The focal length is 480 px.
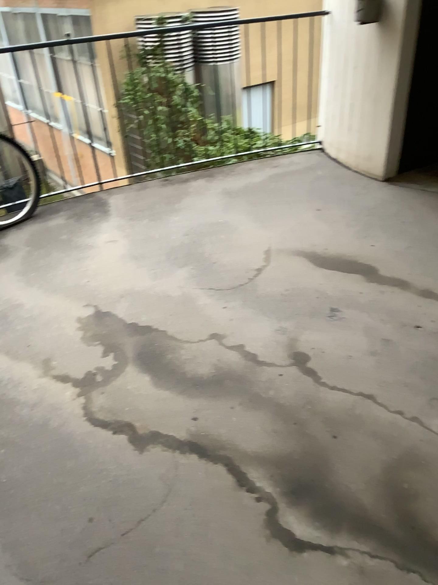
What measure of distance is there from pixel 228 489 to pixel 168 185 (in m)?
2.66

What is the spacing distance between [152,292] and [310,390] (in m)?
0.99

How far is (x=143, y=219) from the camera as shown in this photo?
3.19 metres

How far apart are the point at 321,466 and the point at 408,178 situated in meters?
2.60

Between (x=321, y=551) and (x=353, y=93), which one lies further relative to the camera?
(x=353, y=93)

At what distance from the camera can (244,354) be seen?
203 cm

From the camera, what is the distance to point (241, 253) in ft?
9.00

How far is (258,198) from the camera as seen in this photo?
3377 mm

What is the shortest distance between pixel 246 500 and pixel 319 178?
106 inches

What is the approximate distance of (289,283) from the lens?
96.7 inches

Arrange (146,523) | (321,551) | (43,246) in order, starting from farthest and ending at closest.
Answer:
(43,246), (146,523), (321,551)

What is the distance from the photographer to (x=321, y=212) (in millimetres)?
3129

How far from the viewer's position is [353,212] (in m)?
3.10

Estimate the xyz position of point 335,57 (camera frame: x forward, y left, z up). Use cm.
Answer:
(372, -90, 176)

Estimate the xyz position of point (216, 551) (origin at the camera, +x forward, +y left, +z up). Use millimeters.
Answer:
(1346, 4, -734)

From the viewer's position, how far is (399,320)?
7.11 ft

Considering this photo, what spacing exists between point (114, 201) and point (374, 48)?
6.71 feet

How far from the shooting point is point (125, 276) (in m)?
2.60

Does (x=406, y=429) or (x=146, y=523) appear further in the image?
(x=406, y=429)

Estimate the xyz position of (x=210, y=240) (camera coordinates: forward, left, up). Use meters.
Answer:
(2.90, 0.05, 0.28)

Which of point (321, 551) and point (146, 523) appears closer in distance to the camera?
point (321, 551)

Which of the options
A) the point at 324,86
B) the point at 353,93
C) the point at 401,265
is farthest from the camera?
the point at 324,86

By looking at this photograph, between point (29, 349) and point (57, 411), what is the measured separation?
1.43ft
